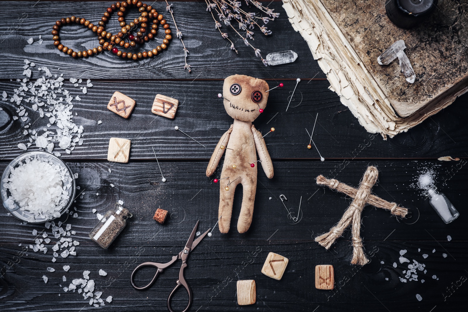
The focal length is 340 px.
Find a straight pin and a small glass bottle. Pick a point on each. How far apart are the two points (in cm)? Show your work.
Straight pin: pixel (159, 166), depth ≈ 35.7 cm
Small glass bottle: pixel (110, 226), depth ≈ 33.8 cm
Gap across the image ≈ 7.3 cm
Depth gap = 35.7 − 33.8 = 1.9 cm
Straight-line distance = √(gap across the image² + depth gap²) = √(7.3² + 1.9²) = 7.5 cm
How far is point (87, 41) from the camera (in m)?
0.364
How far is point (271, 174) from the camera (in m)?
0.345
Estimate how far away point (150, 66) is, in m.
0.360
